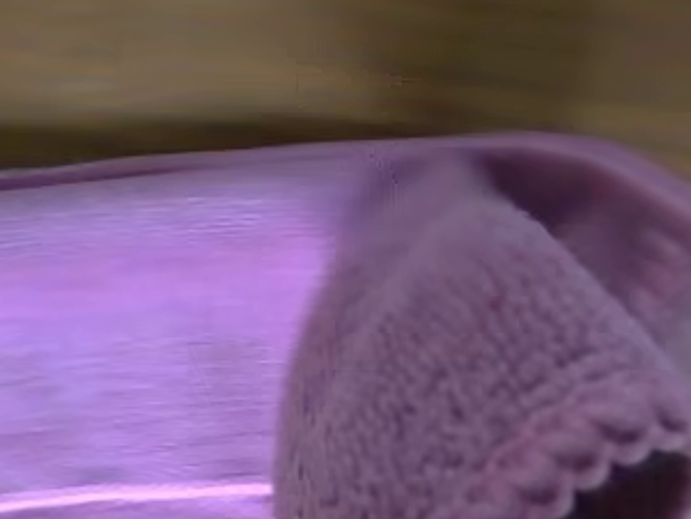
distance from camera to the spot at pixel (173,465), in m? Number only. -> 0.165
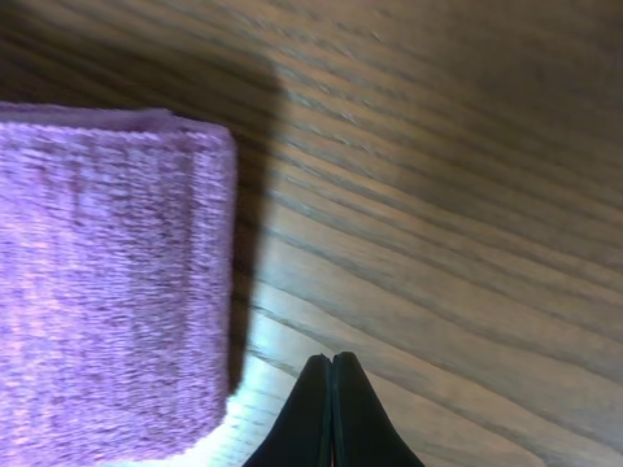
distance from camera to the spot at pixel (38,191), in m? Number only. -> 0.108
